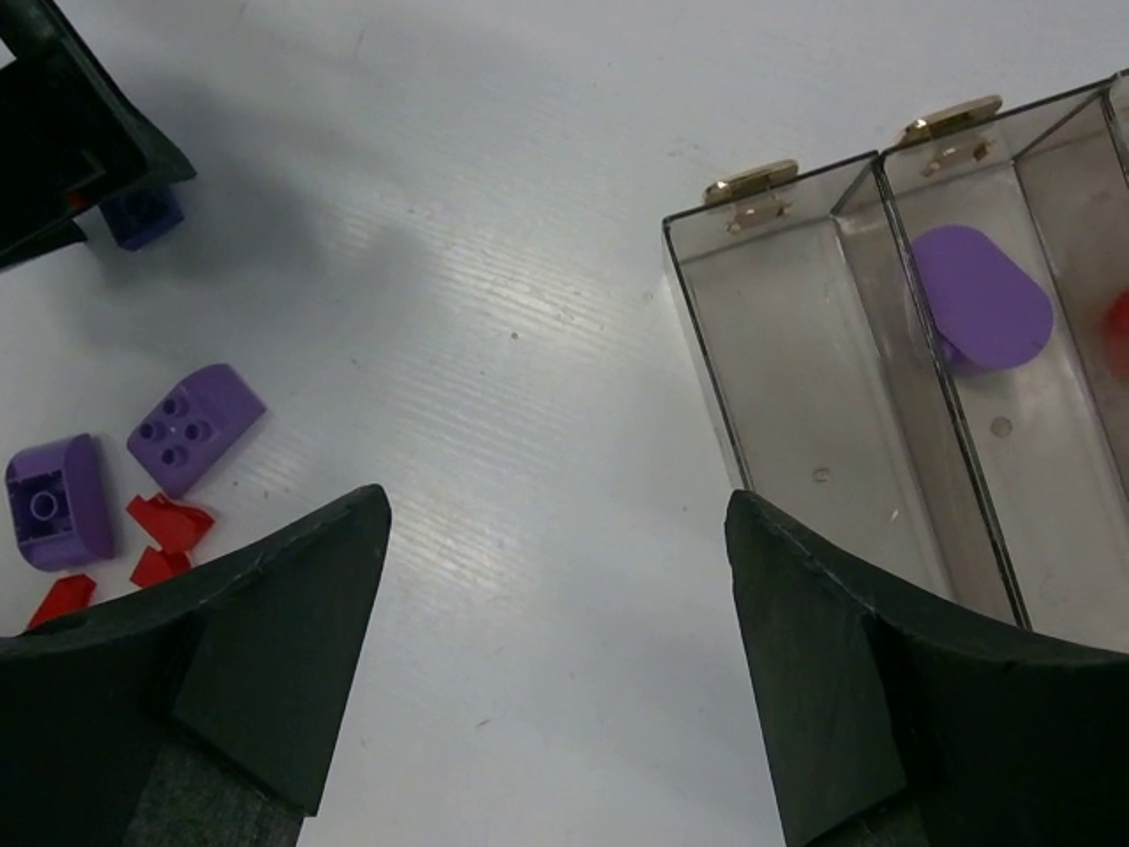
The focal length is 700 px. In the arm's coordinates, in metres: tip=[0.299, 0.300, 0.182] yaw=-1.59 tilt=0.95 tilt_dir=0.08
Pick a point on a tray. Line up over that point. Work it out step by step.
Tray: at (768, 202)
Spot straight below the gripper: (621, 485)
Offset right in the picture ≈ 0.061 m
Offset up in the picture ≈ 0.112 m
Picture right, in the arm's axes = (cos(yaw), sin(yaw)) = (cos(-1.59), sin(-1.59)) = (-0.019, -1.000)
Picture up, in the arm's axes = (-sin(yaw), cos(yaw)) = (1.000, -0.019)
Move = offset right × picture right + offset up × picture up = 0.061 × (-0.019, -1.000) + 0.112 × (1.000, -0.019) = (0.111, -0.063) m
Goal = tip + move = (0.299, 0.300) + (0.111, -0.063) = (0.410, 0.237) m
Length of the move = √(0.111² + (-0.063)²) = 0.128 m
Lined up already (within 0.02 m)? 0.128 ≥ 0.02, so no
